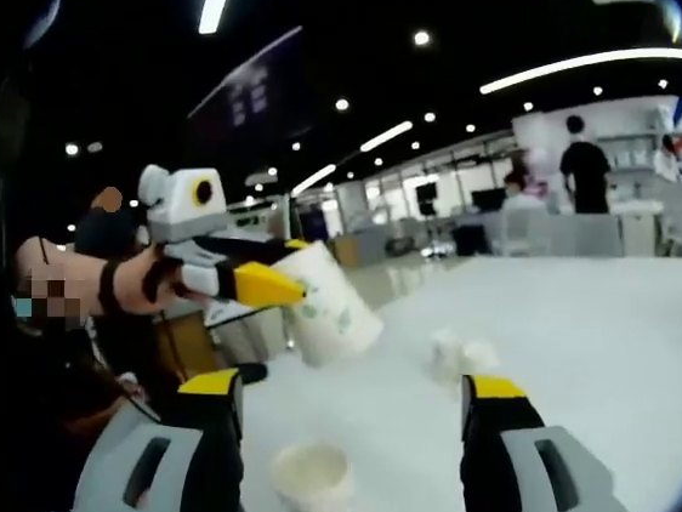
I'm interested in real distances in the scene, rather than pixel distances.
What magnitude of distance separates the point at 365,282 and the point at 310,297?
4315mm

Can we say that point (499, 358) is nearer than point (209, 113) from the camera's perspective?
Yes

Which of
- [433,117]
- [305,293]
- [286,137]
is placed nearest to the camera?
[305,293]

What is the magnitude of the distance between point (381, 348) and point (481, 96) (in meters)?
4.69

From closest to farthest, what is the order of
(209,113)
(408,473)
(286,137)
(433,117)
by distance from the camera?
(408,473) → (286,137) → (209,113) → (433,117)

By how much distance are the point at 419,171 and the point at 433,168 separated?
1.241ft

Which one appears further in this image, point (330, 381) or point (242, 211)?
point (242, 211)

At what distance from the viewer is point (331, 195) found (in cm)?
599.1

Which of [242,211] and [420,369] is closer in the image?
[420,369]

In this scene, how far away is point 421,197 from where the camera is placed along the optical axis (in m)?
4.75

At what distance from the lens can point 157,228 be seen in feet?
0.64

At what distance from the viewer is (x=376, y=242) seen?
567.2 cm

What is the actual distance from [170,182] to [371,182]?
604.1cm

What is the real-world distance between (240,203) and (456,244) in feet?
16.20

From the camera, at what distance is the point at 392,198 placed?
19.307 ft

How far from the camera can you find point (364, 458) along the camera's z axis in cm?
26.4

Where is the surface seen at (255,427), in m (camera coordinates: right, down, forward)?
(-0.153, 0.299, 0.360)

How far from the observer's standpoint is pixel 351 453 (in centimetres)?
27.8

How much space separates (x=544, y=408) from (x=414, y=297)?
0.64 meters

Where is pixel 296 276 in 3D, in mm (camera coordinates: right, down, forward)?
(-31, 14, 178)

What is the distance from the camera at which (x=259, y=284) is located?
169 millimetres

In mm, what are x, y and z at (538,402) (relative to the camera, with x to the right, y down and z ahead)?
(285, 212, 245)

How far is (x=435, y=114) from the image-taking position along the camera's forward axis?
12.591 feet
